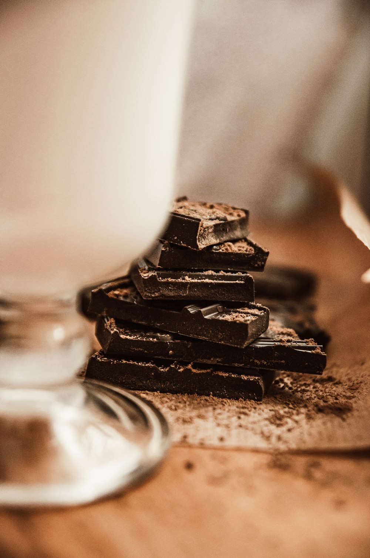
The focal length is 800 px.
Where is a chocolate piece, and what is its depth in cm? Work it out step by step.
Pixel: (213, 353)
Endpoints: (97, 338), (325, 358)
Size in pixels = sqrt((325 - 97)^2 + (358 - 338)^2) = 229 px
Actual size ≈ 6.2 cm
Distance from the camera = focal length * actual size / size in pixels = 800 * 6.2 / 229 = 21.7 cm
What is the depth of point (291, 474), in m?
0.181
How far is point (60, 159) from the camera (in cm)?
16.2
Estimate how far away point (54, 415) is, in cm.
18.3
